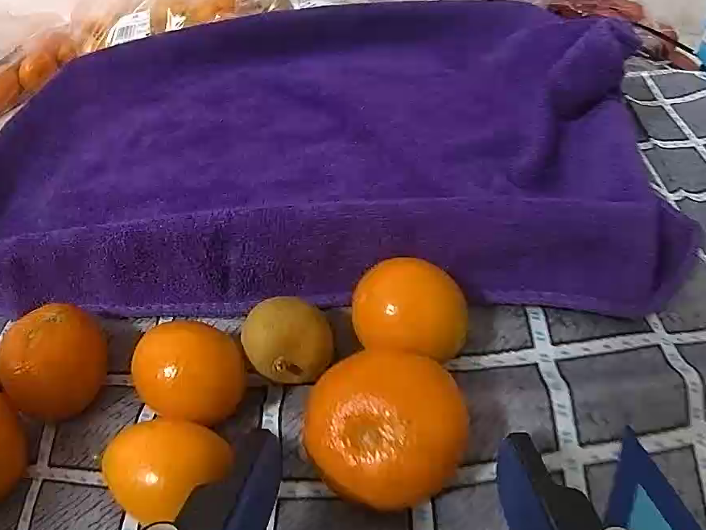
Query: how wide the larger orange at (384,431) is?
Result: about 1.6 inches
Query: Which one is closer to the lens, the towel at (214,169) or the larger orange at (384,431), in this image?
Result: the larger orange
